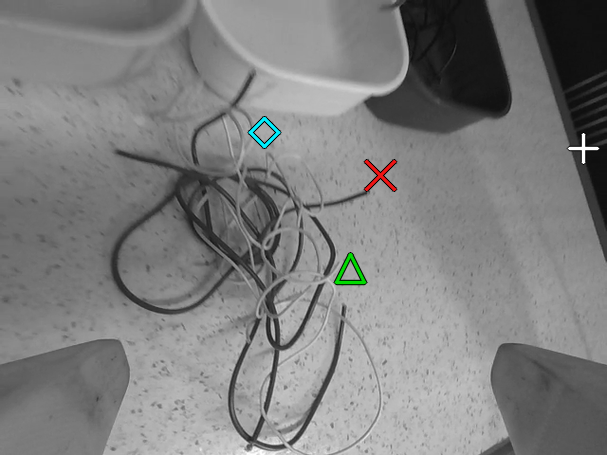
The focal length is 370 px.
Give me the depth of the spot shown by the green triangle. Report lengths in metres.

0.291

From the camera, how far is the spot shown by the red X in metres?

0.336

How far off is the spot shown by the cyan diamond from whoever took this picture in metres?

0.280

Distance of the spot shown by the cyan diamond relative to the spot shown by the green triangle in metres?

0.125

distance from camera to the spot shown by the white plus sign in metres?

0.632

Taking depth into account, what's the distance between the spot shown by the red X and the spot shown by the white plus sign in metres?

0.518

